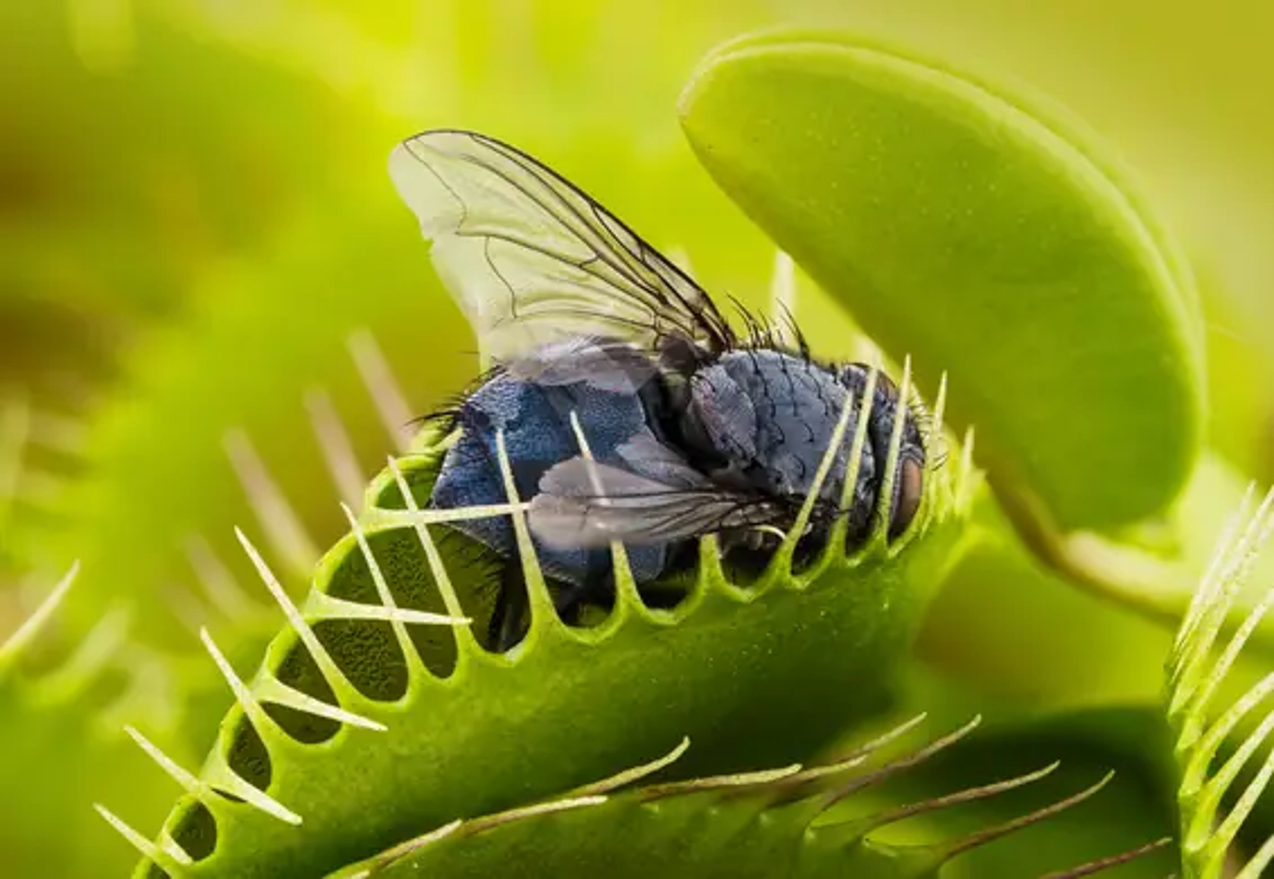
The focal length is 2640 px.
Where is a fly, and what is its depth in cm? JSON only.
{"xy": [625, 393], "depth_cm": 5.9}
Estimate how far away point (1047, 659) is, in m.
0.070
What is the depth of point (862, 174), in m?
0.061
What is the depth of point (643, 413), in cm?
5.9
